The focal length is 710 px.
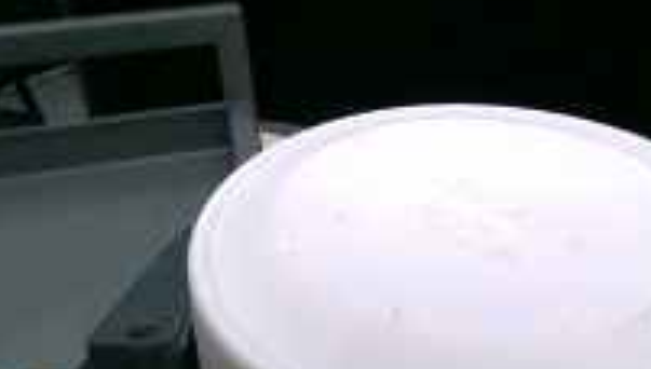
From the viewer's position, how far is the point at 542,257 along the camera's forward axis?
0.069 m

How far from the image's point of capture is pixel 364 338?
0.202 ft

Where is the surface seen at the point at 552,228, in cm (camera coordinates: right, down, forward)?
(2.4, 0.5, 7.3)

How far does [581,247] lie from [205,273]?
1.51 inches

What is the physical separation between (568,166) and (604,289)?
0.076 ft

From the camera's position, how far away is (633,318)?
0.200ft

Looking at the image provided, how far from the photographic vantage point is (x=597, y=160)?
0.085 m

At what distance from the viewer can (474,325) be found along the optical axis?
61 millimetres

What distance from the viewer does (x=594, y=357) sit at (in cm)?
5.7

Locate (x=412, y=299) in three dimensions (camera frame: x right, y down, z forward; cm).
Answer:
(0.8, 1.1, 6.5)

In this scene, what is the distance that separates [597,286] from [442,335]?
0.017 meters

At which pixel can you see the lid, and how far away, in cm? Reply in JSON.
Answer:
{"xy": [490, 263], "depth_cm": 6.9}

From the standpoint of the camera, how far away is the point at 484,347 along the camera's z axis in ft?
0.194

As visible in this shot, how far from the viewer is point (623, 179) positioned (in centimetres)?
8.1

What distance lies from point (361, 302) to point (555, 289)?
19 millimetres
